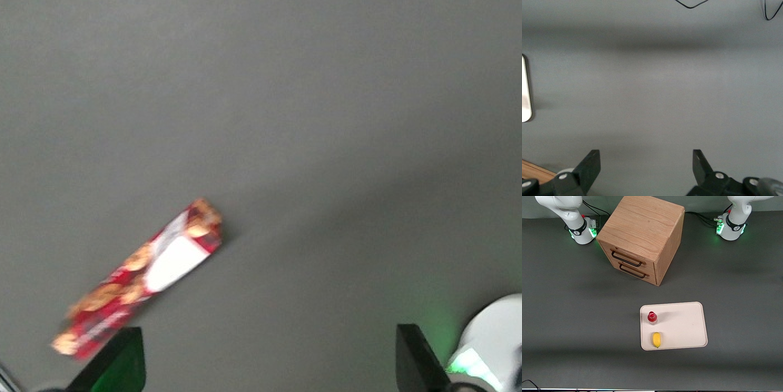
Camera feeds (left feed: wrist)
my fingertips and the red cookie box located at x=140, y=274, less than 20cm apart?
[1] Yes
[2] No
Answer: [2]
